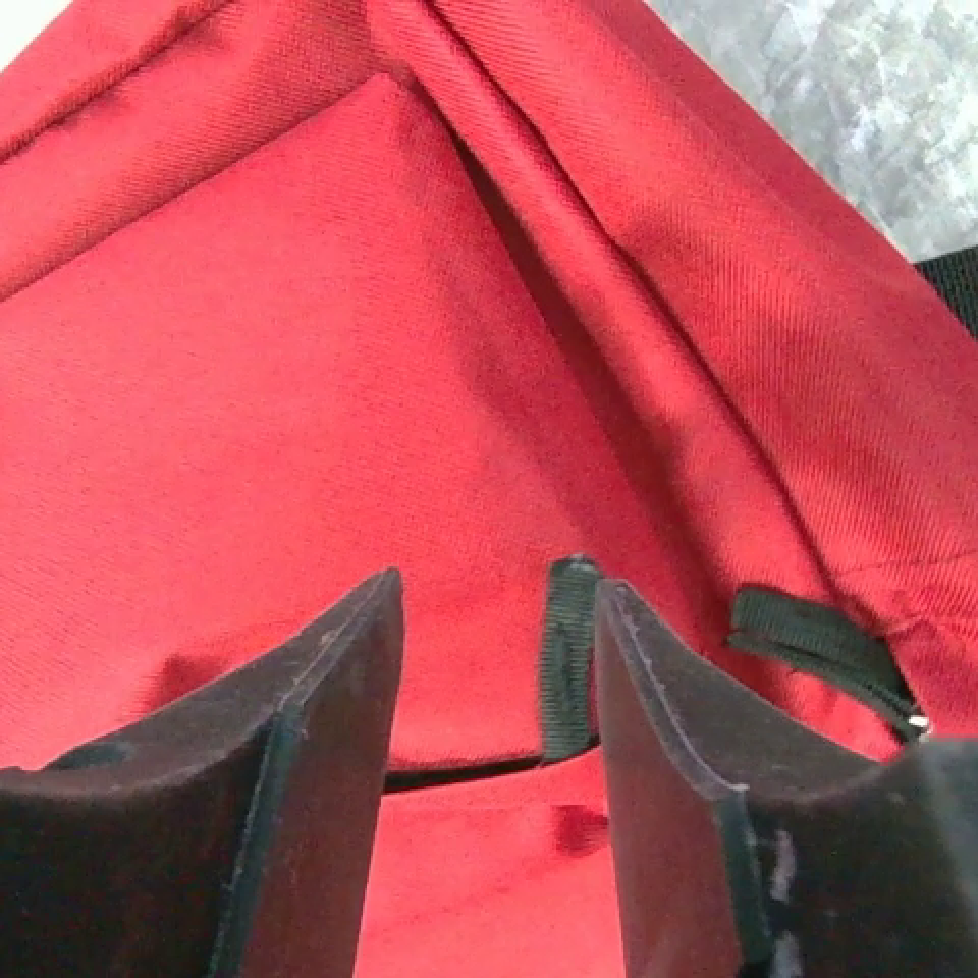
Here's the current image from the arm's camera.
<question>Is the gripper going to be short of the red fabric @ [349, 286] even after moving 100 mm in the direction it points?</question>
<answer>no</answer>
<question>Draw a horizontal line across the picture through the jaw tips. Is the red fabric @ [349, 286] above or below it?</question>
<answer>above</answer>
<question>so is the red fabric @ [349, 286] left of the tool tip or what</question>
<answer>yes</answer>
